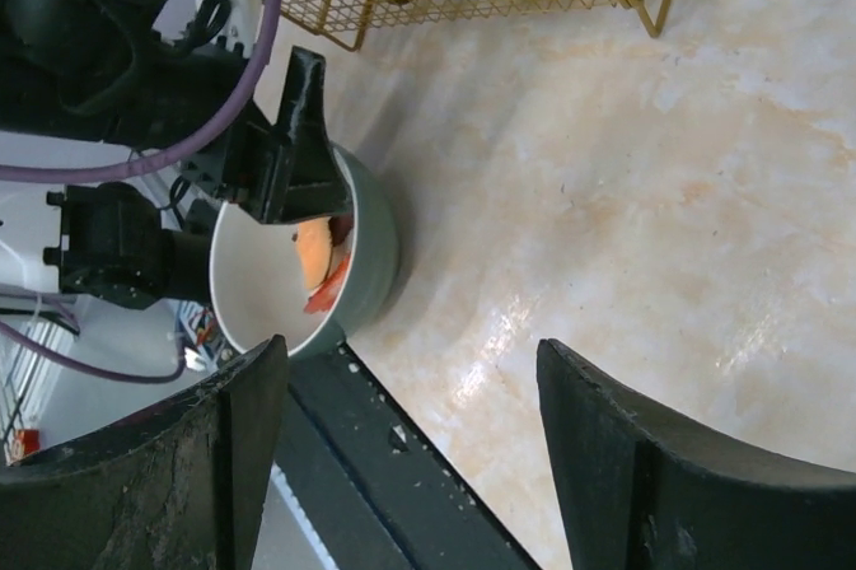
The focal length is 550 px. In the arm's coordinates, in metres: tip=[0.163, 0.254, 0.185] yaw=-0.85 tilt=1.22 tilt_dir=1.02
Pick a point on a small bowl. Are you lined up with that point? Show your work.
Small bowl: at (256, 271)
Where the gripper would land if lowered straight down: (629, 380)
Gap right in the picture: about -0.267 m
Gap up in the picture: about 0.092 m
Picture right, in the arm's axes = (cos(yaw), sin(yaw)) = (cos(-0.85), sin(-0.85)) = (0.660, -0.751)
Picture up, in the arm's axes = (-sin(yaw), cos(yaw)) = (0.751, 0.660)
Move = gap right * picture right + gap up * picture up = -0.267 * (0.660, -0.751) + 0.092 * (0.751, 0.660) = (-0.107, 0.261) m
New position = tip + move = (0.163, 0.254) + (-0.107, 0.261) = (0.056, 0.515) m
Distance to move = sqrt((-0.107)^2 + 0.261^2) = 0.282 m
Lined up (within 0.02 m)? 0.282 >= 0.02, so no
